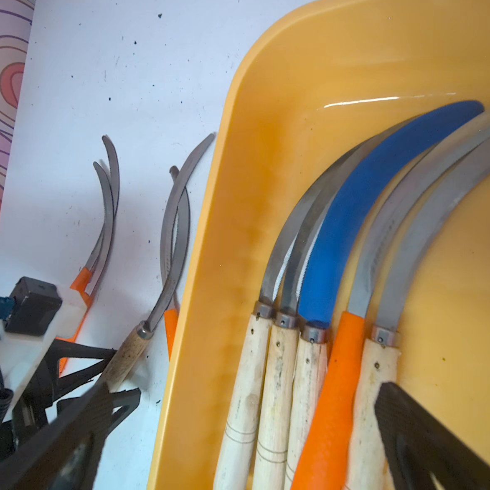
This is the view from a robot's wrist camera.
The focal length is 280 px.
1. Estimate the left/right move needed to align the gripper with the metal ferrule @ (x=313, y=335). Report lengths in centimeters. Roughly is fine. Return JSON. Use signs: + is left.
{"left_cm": -4}
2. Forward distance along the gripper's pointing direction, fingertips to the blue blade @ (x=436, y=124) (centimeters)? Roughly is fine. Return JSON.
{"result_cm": 12}
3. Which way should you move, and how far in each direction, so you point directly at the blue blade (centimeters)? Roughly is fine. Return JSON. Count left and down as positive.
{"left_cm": -12, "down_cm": -7}
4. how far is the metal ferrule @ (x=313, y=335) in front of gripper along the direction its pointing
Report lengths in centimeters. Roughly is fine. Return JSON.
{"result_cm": 8}
